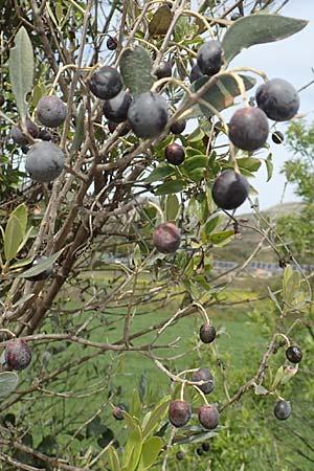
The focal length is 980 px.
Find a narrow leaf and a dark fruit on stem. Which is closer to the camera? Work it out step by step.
Narrow leaf: at (21, 70), depth ≈ 31.1 cm
Dark fruit on stem: at (148, 114), depth ≈ 27.5 cm
Compare the depths: 27.5 < 31.1
Closer to the camera: dark fruit on stem
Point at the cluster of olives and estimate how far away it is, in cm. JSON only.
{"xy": [203, 411], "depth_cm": 41.2}
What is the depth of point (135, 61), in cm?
29.4
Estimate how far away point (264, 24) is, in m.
0.275
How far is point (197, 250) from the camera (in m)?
0.447
